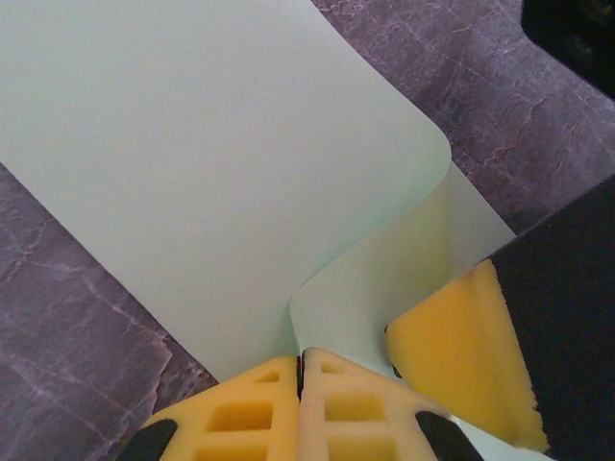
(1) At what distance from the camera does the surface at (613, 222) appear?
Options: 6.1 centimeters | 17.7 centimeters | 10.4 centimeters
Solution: 6.1 centimeters
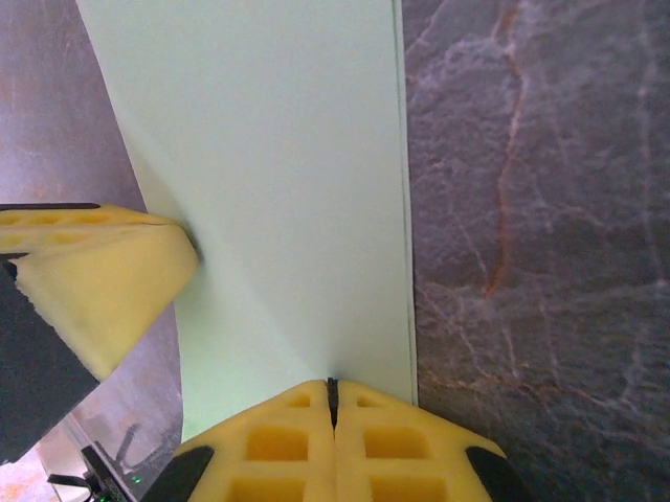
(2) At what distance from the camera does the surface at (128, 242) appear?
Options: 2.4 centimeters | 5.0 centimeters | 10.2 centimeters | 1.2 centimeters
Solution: 10.2 centimeters
